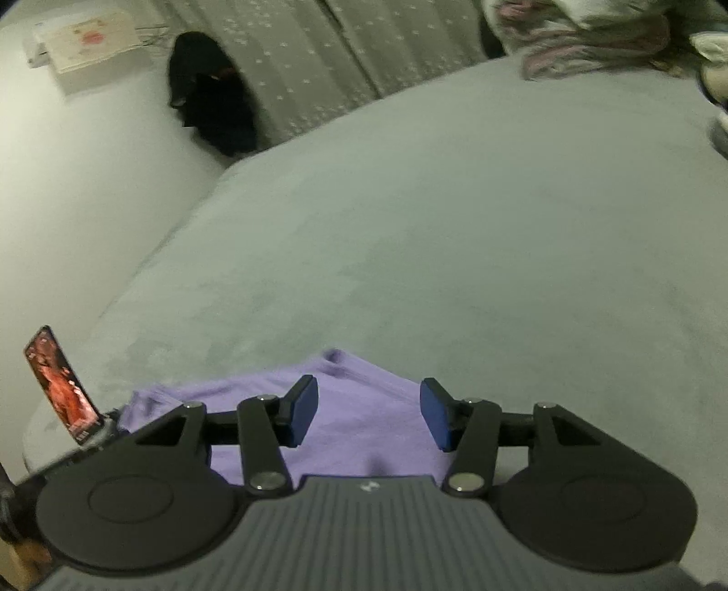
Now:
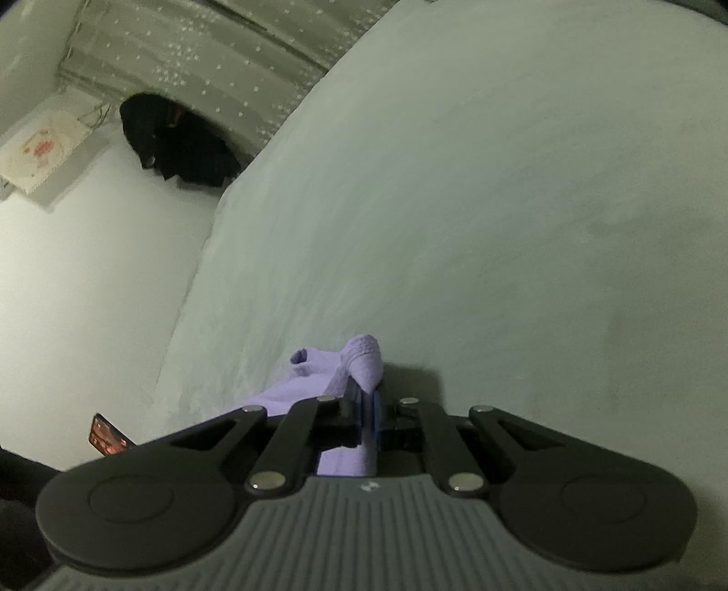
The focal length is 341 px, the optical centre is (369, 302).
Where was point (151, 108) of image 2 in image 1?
[204, 52]
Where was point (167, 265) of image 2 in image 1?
[149, 207]
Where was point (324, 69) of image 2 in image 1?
[377, 92]
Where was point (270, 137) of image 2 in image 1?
[297, 131]
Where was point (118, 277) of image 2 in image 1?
[100, 197]
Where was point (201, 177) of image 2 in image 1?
[216, 140]
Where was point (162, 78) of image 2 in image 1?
[228, 29]
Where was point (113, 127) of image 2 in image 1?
[162, 52]
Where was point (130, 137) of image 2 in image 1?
[172, 70]
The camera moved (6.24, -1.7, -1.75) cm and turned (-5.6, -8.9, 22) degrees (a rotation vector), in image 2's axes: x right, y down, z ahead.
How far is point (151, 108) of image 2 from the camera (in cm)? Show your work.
In image 1: (204, 52)
Lens distortion: too large to triangulate
Depth by eye ≈ 181.3 cm
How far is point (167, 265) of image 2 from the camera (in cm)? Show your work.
In image 1: (149, 207)
Lens distortion: too large to triangulate
Depth by eye ≈ 196.9 cm
